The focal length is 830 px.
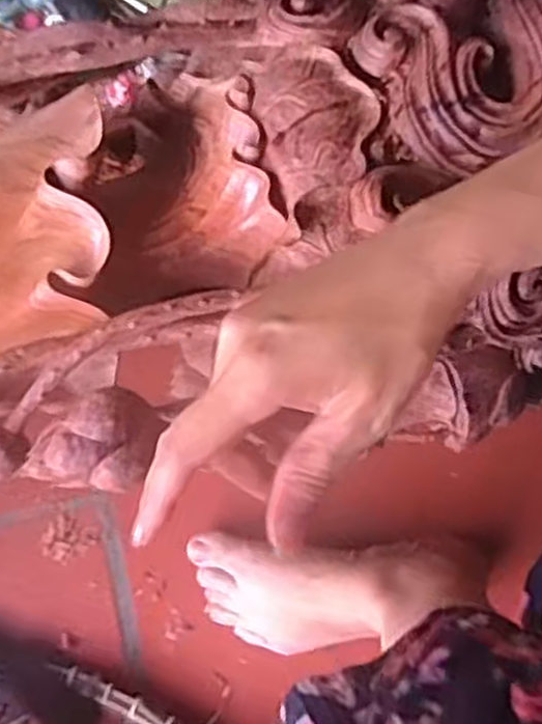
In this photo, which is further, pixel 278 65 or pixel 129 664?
pixel 129 664

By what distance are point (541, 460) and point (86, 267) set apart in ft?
1.243

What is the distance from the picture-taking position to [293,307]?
294 millimetres

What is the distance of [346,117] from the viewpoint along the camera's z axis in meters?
0.431

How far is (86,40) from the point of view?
17.49 inches

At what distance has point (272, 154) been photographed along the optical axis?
431 mm

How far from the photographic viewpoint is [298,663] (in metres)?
0.617

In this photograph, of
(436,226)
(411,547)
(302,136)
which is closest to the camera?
(436,226)

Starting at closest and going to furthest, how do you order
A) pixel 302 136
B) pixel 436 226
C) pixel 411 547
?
pixel 436 226, pixel 302 136, pixel 411 547

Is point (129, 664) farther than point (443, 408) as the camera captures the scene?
Yes

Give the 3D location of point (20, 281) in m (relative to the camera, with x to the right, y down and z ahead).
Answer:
(-0.129, -0.042, 0.426)

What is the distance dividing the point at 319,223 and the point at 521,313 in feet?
0.406

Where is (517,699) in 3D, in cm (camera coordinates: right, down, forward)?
(7.1, 9.6, 24.5)

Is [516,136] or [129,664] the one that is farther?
[129,664]

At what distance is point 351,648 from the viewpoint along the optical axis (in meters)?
0.614

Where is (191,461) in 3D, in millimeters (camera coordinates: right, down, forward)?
(-28, 34, 298)

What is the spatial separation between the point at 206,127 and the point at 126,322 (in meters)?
0.128

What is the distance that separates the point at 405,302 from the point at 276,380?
54 millimetres

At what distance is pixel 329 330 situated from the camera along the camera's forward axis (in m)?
0.288

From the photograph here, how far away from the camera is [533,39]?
1.438ft

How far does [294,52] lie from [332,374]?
0.228m

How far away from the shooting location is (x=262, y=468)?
0.334 meters

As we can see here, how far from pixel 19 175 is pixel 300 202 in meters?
0.154
